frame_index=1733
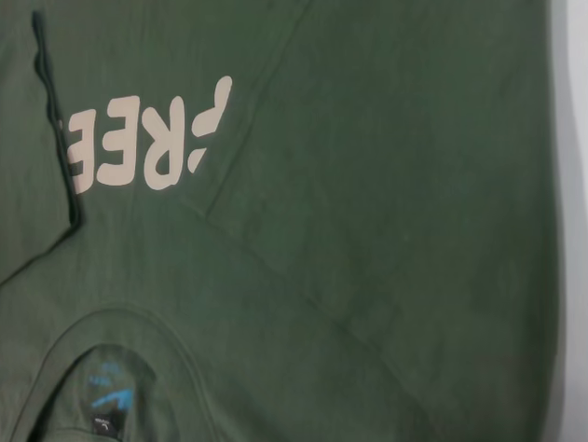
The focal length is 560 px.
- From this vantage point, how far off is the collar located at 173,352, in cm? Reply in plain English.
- The camera sees the collar located at 173,352 at a depth of 28.9 cm.
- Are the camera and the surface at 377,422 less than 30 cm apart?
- yep
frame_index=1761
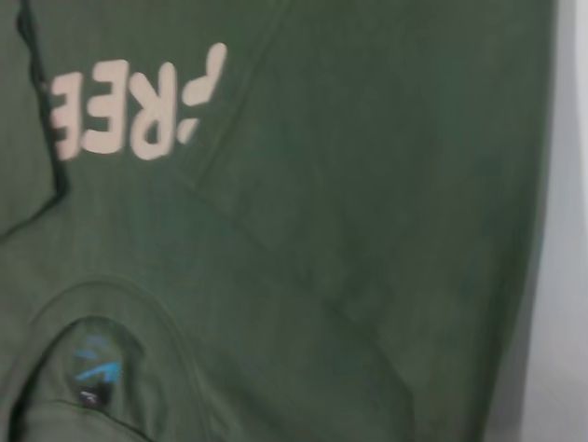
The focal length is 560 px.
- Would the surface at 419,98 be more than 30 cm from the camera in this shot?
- nope
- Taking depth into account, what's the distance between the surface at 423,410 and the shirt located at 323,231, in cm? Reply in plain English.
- Measured point to point, the surface at 423,410 and the shirt located at 323,231 are 7.9 cm apart.
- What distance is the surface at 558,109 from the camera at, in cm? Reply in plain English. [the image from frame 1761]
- The distance from the camera to the surface at 558,109 is 18.6 cm.
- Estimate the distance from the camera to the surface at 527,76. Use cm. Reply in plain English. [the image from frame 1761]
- The depth of the surface at 527,76 is 19.1 cm.
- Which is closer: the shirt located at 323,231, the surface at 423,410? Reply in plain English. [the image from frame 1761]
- The nearer to the camera, of the shirt located at 323,231 and the surface at 423,410, is the surface at 423,410.
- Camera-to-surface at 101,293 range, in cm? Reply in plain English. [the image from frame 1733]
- The surface at 101,293 lies at roughly 33.3 cm from the camera.
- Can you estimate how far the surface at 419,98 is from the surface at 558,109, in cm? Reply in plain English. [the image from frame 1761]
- Between the surface at 558,109 and the surface at 419,98, the distance is 4.8 cm.
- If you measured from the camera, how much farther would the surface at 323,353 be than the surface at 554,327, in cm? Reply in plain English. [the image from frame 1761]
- Measured from the camera, the surface at 323,353 sits behind the surface at 554,327 by 4.7 cm.
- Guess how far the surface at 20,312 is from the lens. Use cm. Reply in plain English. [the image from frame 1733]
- The estimated depth of the surface at 20,312 from the camera is 38.5 cm.
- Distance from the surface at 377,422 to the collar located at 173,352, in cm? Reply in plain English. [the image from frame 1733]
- Measured point to point, the collar located at 173,352 and the surface at 377,422 are 11.9 cm apart.
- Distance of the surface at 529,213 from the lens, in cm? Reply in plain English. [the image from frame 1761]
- Relative to the camera, the surface at 529,213 sits at a depth of 18.8 cm.
